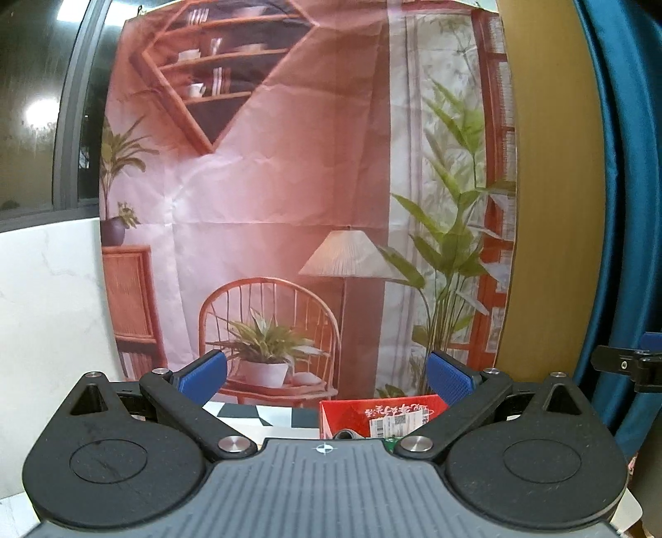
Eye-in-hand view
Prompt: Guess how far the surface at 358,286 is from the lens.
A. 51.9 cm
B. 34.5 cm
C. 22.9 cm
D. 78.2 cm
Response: D

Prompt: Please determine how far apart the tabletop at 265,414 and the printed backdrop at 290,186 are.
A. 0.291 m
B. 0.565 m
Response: B

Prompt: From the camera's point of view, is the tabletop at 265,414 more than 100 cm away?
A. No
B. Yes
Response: A

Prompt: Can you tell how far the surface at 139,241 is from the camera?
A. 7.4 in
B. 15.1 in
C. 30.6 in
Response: C

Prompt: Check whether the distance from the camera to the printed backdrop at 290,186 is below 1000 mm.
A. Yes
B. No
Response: A

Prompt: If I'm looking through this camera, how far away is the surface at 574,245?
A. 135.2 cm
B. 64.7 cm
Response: B

